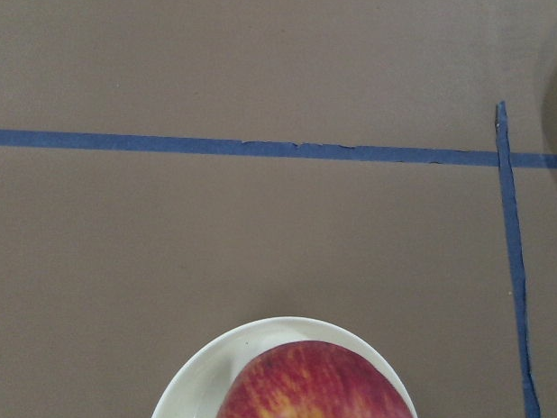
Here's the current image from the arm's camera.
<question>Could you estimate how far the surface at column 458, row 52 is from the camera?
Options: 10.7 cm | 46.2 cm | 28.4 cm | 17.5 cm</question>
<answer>28.4 cm</answer>
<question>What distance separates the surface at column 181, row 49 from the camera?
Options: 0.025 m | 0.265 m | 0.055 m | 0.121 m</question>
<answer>0.265 m</answer>
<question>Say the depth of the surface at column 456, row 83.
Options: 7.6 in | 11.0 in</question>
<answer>11.0 in</answer>
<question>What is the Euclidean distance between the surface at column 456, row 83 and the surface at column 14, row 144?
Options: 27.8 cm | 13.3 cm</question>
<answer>27.8 cm</answer>
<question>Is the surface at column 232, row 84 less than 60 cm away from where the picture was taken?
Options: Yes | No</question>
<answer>Yes</answer>
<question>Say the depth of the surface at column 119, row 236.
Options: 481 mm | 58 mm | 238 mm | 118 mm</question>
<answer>238 mm</answer>
